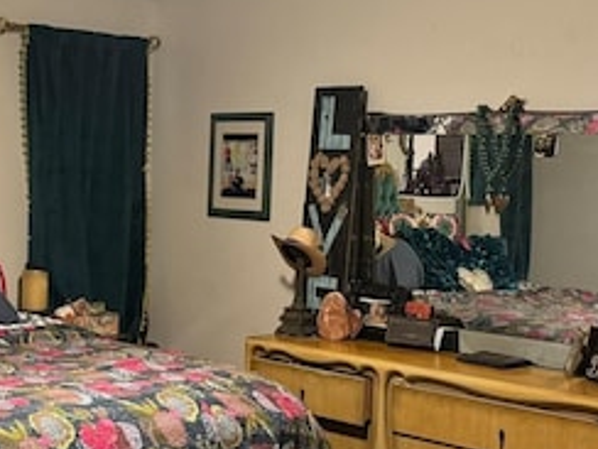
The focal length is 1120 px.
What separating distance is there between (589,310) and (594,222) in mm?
317

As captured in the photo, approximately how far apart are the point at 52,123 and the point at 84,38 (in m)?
0.46

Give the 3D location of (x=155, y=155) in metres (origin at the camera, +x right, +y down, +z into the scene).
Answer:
(-0.75, -0.36, 5.81)

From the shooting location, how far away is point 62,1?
5359mm

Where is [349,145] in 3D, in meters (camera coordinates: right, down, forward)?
(0.21, -0.34, 4.95)

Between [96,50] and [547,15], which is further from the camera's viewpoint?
[96,50]

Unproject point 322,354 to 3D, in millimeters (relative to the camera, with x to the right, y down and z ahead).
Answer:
(86, 506, 4409)

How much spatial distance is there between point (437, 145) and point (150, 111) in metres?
1.76

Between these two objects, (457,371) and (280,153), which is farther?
(280,153)

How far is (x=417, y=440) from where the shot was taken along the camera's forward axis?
4.12m

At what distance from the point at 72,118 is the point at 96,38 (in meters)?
0.42

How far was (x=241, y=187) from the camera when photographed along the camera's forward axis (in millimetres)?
5428

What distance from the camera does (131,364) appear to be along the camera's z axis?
3.68 m

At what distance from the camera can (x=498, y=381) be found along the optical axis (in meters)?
3.95

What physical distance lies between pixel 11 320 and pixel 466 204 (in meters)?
1.87

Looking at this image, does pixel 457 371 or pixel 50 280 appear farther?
pixel 50 280

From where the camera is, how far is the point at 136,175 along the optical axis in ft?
18.6

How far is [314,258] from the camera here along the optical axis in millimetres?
4835

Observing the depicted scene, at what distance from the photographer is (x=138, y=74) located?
5628 millimetres

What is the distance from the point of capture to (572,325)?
167 inches

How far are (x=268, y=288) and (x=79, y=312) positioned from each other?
2.96 ft
